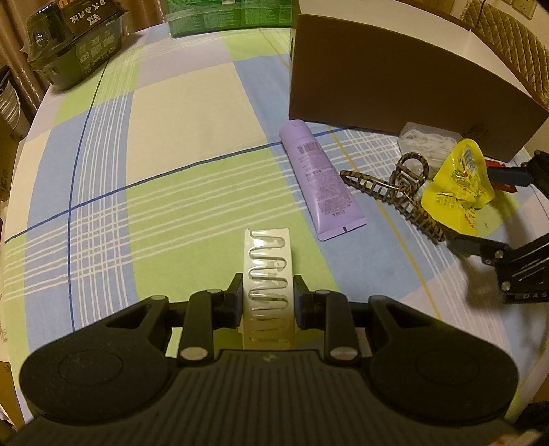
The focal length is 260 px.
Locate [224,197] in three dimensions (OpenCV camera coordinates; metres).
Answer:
(-0.039, -0.018, 0.217)

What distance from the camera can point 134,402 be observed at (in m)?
0.04

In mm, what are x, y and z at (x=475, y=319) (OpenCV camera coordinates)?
(186, 91, 160)

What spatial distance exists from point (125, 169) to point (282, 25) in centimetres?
38.5

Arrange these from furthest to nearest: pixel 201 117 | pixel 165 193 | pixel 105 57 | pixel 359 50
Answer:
pixel 105 57 > pixel 201 117 > pixel 165 193 > pixel 359 50

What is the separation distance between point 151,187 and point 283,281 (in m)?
0.16

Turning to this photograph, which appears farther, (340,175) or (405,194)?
(340,175)

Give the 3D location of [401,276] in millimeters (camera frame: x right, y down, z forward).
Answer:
(108, 47, 185)

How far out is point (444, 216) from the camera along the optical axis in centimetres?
19.2

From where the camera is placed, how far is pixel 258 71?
306 millimetres

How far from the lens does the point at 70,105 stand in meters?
0.29

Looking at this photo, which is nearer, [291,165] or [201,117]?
[291,165]

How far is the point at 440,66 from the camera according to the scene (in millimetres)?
164

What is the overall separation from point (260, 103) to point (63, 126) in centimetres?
29.2

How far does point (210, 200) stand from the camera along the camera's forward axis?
21.6 centimetres

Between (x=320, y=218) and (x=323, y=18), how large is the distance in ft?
0.54

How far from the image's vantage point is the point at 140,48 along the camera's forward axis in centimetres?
36.0

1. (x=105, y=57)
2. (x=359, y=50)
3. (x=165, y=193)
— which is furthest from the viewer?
(x=105, y=57)

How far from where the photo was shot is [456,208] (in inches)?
7.52

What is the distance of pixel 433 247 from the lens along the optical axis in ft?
0.64

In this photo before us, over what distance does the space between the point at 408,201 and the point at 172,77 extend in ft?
1.10

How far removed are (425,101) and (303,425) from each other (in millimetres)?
276
